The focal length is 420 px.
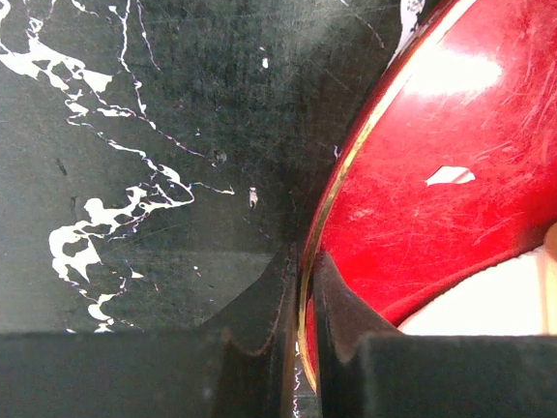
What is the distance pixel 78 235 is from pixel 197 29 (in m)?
0.083

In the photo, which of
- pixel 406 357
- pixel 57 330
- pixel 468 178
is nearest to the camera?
pixel 406 357

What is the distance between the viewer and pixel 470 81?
0.370 feet

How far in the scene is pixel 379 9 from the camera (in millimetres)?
102

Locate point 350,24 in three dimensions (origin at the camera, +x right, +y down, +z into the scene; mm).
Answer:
(18, -47, 104)

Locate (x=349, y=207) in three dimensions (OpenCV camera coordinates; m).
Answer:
(0.024, 0.000, 0.137)

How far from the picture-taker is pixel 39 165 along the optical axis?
12.8 centimetres

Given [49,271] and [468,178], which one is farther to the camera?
[49,271]

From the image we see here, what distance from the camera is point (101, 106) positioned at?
0.117 meters

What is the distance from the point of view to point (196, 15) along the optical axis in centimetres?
10.3

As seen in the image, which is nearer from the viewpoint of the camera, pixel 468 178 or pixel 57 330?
pixel 468 178

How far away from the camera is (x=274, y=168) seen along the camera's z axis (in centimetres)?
13.1

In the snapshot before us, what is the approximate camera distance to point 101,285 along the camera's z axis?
0.162m

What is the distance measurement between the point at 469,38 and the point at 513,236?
80 mm

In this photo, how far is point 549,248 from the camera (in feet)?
0.455

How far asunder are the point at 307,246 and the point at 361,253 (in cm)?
2.9

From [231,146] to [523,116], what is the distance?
88 mm

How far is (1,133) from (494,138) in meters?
0.144

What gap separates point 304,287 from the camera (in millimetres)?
129

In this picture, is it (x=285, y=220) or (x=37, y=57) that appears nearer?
(x=37, y=57)

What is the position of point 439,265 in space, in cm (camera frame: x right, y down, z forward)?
(6.2, 2.2, 15.6)

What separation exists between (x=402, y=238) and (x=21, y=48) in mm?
125

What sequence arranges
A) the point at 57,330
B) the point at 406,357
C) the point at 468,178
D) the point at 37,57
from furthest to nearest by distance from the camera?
1. the point at 57,330
2. the point at 468,178
3. the point at 37,57
4. the point at 406,357
